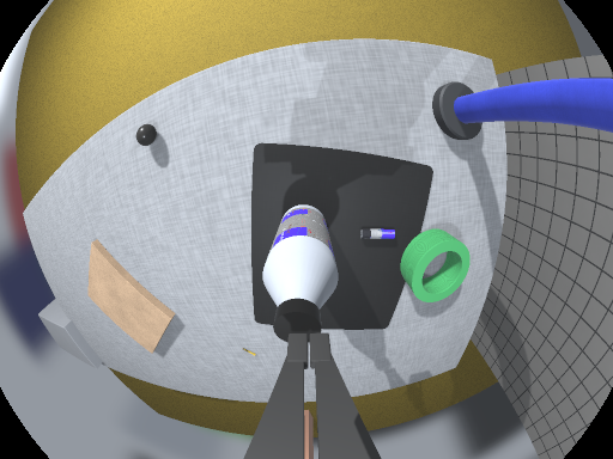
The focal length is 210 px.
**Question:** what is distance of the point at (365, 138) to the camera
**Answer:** 26.1 cm

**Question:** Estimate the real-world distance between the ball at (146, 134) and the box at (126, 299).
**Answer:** 36.4 cm

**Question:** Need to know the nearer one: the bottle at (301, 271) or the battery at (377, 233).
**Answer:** The bottle

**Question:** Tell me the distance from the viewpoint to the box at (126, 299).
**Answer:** 34.5 cm

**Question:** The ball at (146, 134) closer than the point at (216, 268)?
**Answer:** Yes

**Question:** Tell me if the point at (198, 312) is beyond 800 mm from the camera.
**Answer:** No

